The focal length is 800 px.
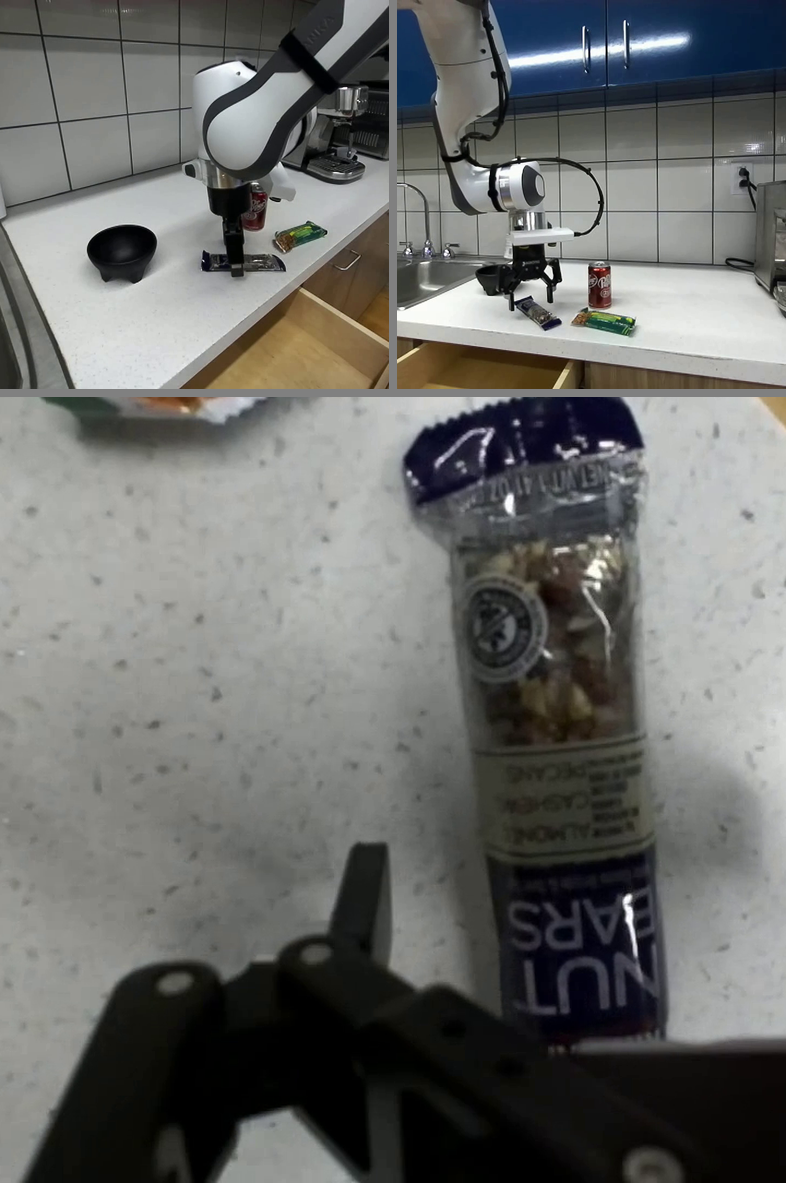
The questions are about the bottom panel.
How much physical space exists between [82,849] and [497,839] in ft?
0.294

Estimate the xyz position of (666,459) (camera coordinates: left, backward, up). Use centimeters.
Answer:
(-5.5, -15.7, 6.7)

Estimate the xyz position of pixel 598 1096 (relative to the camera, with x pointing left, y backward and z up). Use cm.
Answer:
(-2.0, -7.6, -3.0)

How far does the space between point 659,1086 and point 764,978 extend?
10.7cm

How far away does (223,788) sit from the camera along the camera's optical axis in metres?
0.174

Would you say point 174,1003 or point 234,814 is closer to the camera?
point 174,1003

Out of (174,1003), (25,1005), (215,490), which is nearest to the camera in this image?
(174,1003)

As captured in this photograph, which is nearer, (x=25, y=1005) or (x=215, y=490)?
(x=215, y=490)

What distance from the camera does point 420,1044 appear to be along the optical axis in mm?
87

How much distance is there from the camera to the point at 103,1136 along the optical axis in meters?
0.082

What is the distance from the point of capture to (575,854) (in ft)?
0.502

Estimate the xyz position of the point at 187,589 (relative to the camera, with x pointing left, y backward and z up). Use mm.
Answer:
(42, -166, 41)

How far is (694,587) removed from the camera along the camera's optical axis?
161 mm

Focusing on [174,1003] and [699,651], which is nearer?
[174,1003]

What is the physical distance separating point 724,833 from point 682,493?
72 mm

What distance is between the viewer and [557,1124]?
0.240 feet

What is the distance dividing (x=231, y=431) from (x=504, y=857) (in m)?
0.100

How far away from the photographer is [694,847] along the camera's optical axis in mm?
171

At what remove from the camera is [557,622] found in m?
0.145

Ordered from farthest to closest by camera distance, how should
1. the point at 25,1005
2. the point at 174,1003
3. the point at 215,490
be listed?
the point at 25,1005 > the point at 215,490 > the point at 174,1003

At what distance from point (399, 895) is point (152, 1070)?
9.0 cm

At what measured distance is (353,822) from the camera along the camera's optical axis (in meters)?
0.174

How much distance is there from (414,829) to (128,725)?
0.064m
